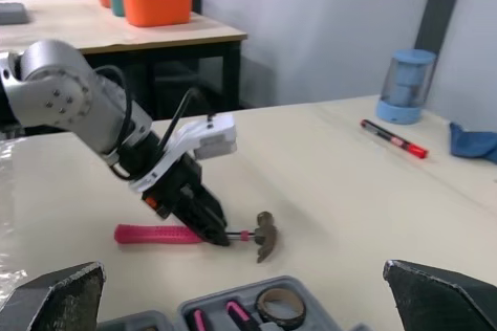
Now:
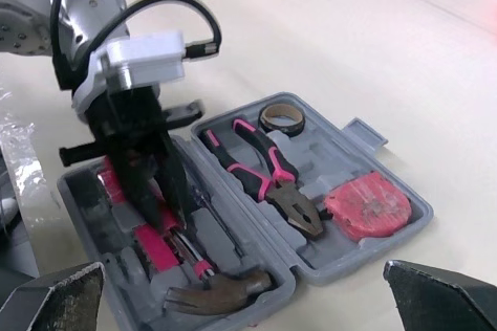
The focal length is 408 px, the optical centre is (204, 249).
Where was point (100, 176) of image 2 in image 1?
out of view
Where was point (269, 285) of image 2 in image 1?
out of view
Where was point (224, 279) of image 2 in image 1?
out of view
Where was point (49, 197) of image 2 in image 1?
out of view
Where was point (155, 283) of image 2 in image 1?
out of view
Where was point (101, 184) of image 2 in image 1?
out of view
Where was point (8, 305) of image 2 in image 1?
on the gripper
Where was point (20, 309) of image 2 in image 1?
on the gripper
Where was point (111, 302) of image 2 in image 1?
out of view
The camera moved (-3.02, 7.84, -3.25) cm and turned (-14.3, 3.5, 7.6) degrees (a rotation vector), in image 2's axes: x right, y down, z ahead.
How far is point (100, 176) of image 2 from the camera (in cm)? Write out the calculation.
Match in image 1: out of view, so can't triangulate
Estimated depth: about 35.1 cm
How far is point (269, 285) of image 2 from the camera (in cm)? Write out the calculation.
Match in image 1: out of view, so can't triangulate
Estimated depth: about 27.6 cm
